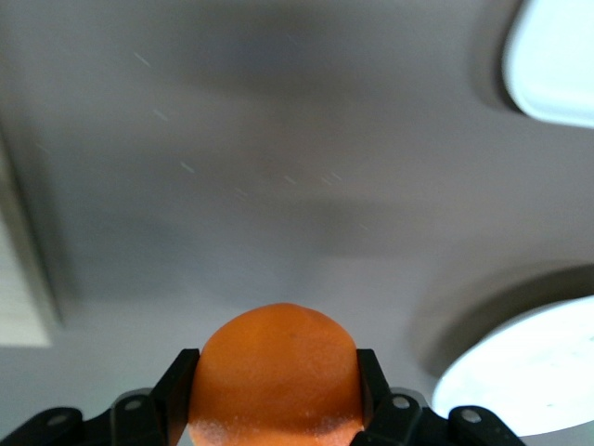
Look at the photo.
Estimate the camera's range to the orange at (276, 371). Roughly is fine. Roughly 12 cm from the viewpoint.
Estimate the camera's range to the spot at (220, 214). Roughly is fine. Roughly 21 cm from the viewpoint.
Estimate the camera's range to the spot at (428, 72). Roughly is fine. Roughly 17 cm from the viewpoint.
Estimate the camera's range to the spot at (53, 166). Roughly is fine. Roughly 19 cm from the viewpoint.
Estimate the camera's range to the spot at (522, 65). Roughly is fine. Roughly 17 cm from the viewpoint.
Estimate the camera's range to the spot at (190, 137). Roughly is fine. Roughly 18 cm from the viewpoint.
